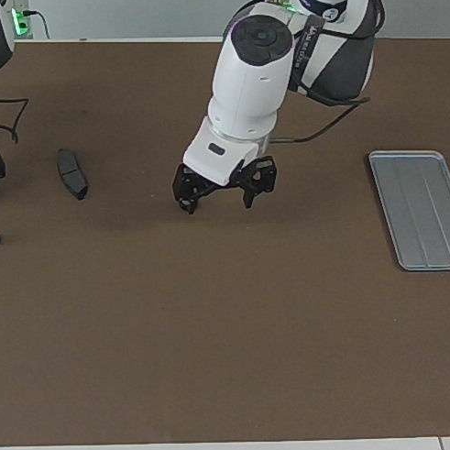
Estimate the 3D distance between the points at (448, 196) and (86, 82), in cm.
73.0
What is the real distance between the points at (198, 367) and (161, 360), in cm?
5.6
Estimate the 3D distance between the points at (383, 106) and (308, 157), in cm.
20.8
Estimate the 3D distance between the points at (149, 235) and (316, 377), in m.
0.341
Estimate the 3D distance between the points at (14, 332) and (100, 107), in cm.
46.6
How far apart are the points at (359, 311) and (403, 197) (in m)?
0.242
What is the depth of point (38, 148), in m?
1.071
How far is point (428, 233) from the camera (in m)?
0.975
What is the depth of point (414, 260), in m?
0.942
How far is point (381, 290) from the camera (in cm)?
91.7
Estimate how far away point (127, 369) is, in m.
0.838
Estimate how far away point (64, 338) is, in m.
0.862
